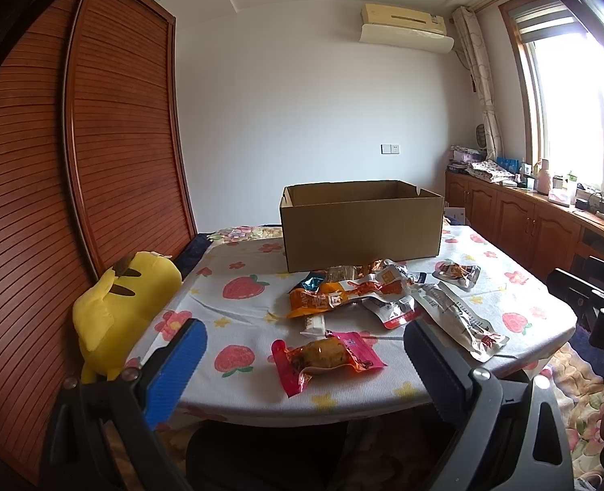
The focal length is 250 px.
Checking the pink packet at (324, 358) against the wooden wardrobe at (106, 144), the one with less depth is the pink packet.
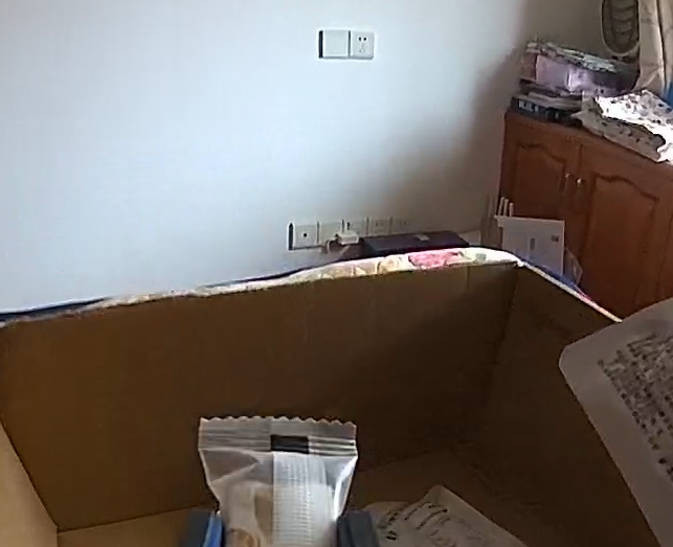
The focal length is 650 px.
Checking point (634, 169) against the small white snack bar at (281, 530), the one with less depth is the small white snack bar at (281, 530).
